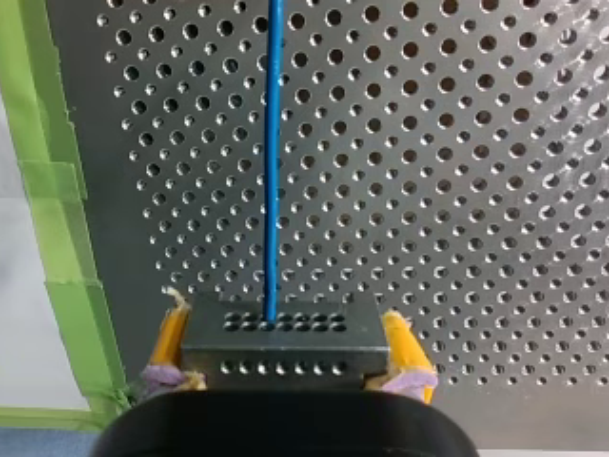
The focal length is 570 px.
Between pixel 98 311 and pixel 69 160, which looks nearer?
pixel 69 160

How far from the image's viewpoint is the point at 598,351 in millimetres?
395

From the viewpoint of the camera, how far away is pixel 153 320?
0.42m

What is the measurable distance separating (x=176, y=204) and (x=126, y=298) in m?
0.09

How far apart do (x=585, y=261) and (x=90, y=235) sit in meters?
0.33

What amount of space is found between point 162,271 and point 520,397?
27.2 cm

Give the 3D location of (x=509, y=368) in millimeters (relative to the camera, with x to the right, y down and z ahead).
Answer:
(143, 98, 408)

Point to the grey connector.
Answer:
(286, 353)

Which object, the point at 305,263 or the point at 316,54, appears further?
the point at 305,263

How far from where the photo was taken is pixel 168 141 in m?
0.36

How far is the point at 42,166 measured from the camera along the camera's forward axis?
37.3 centimetres

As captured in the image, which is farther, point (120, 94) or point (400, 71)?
point (120, 94)

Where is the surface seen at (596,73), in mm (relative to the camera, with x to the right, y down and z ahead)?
(158, -84, 321)

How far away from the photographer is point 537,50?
0.31 m

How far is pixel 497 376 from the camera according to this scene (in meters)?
0.41

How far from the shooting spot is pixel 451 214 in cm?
36.1

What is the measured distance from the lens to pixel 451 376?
416 mm

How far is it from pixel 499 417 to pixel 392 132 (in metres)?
0.23
